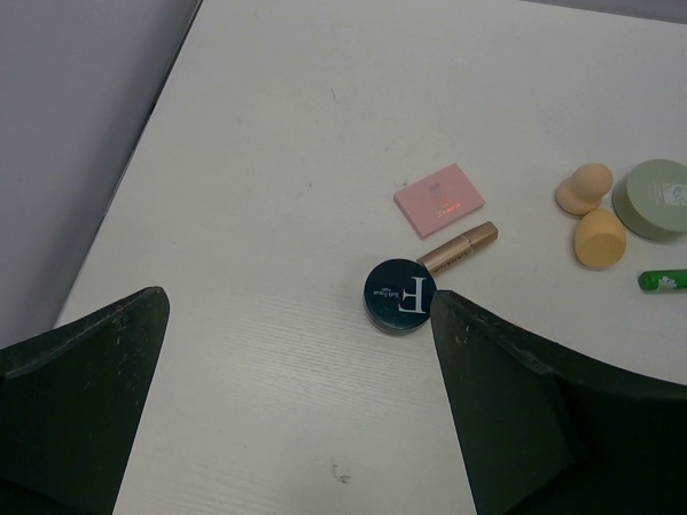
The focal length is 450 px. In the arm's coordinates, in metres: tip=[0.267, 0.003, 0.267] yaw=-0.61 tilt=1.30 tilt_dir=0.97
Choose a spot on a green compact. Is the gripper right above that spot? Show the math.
Green compact: at (649, 196)
Spot straight below the gripper: (315, 387)
Gap right in the picture ≈ 0.305 m
Gap up in the picture ≈ 0.163 m
Picture right, in the arm's axes = (cos(yaw), sin(yaw)) = (cos(-0.61), sin(-0.61)) = (0.820, -0.573)
Picture up, in the arm's axes = (-sin(yaw), cos(yaw)) = (0.573, 0.820)
Move = gap right * picture right + gap up * picture up = 0.305 * (0.820, -0.573) + 0.163 * (0.573, 0.820) = (0.343, -0.041) m
New position = tip + move = (0.267, 0.003) + (0.343, -0.041) = (0.610, -0.038) m
Length of the move = sqrt(0.343^2 + (-0.041)^2) = 0.345 m
Lined up (within 0.02 m)? 0.345 >= 0.02, so no
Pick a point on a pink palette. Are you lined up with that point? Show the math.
Pink palette: at (432, 202)
Spot straight below the gripper: (315, 387)
Gap right in the picture ≈ 0.112 m
Gap up in the picture ≈ 0.171 m
Picture right, in the arm's axes = (cos(yaw), sin(yaw)) = (cos(-0.61), sin(-0.61)) = (0.820, -0.573)
Picture up, in the arm's axes = (-sin(yaw), cos(yaw)) = (0.573, 0.820)
Move = gap right * picture right + gap up * picture up = 0.112 * (0.820, -0.573) + 0.171 * (0.573, 0.820) = (0.190, 0.076) m
New position = tip + move = (0.267, 0.003) + (0.190, 0.076) = (0.457, 0.079) m
Length of the move = sqrt(0.190^2 + 0.076^2) = 0.205 m
Lined up (within 0.02 m)? 0.205 >= 0.02, so no
